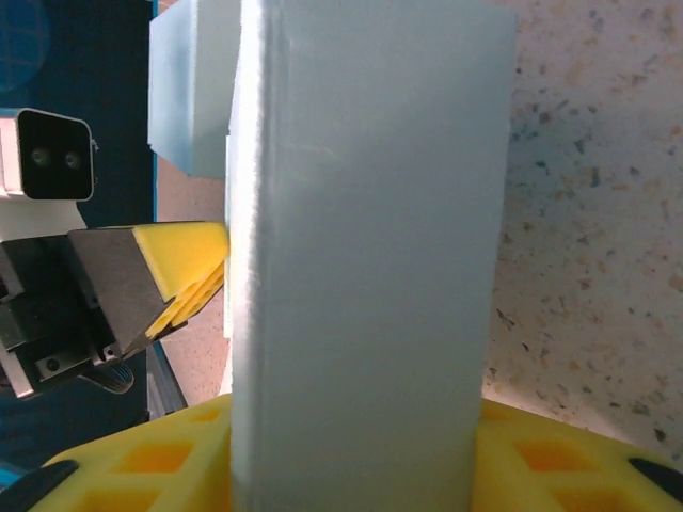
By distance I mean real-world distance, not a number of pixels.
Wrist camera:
As the crow flies, the point at (227, 78) to the point at (462, 70) is 0.213 meters.
As the crow flies, the point at (498, 156) to the point at (307, 124) is 0.031 meters.
As the crow flies, the point at (664, 175) to the point at (568, 281) is 0.030 meters.
Relative to the camera, the point at (307, 124) sits at a depth of 0.060 meters.
